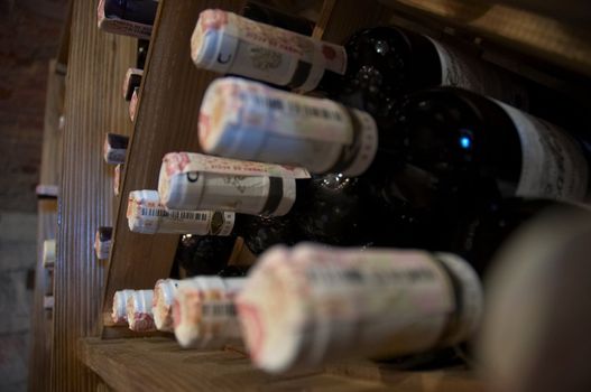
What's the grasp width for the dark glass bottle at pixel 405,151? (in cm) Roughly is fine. roughly 7 cm
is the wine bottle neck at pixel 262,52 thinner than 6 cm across yes
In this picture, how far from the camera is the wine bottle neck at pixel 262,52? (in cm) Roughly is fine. roughly 44 cm
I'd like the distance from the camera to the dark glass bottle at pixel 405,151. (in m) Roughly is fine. roughly 0.44 m
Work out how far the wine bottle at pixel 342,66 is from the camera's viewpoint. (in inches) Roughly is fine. roughly 19 in
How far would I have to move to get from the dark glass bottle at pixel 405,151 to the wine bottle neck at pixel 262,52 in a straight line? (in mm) roughly 91 mm
